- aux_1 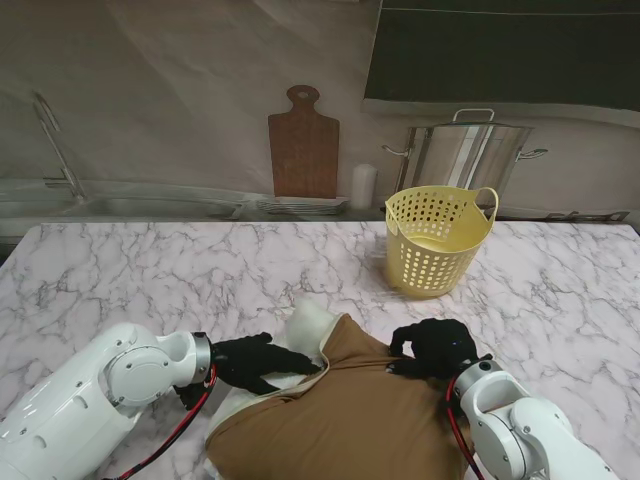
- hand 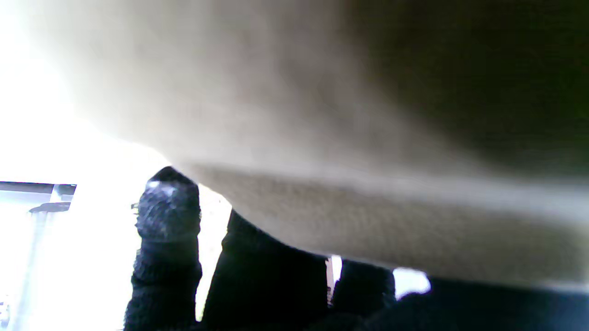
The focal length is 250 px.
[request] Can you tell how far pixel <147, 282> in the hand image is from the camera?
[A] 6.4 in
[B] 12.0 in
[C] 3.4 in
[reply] [C]
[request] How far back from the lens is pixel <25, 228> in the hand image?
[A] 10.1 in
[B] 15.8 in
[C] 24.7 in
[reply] [B]
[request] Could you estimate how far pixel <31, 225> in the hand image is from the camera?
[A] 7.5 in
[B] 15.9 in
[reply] [B]
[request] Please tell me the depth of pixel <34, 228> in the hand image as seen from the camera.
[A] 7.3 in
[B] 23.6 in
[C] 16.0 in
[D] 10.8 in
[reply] [C]
